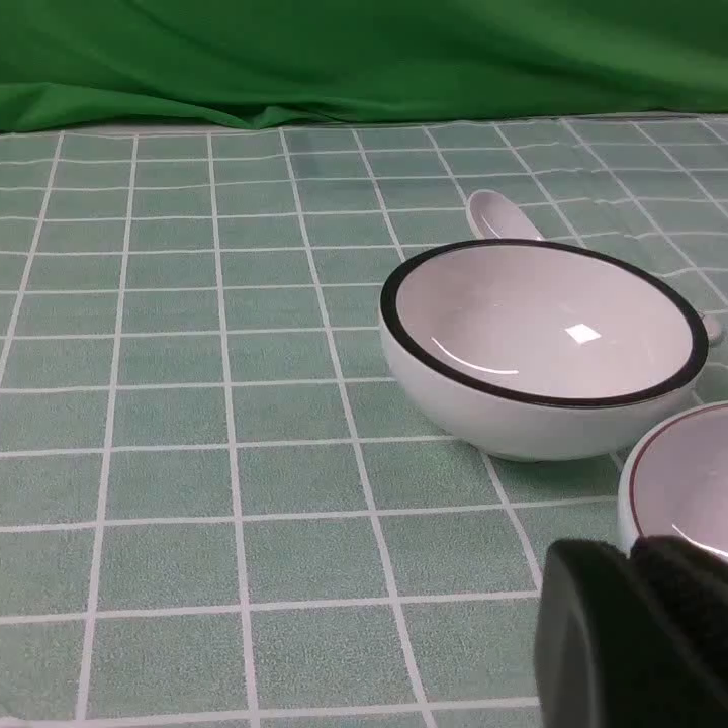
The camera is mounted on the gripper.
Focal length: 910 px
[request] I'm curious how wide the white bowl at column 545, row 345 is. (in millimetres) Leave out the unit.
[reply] 108
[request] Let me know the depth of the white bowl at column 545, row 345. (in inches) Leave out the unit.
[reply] 14.2
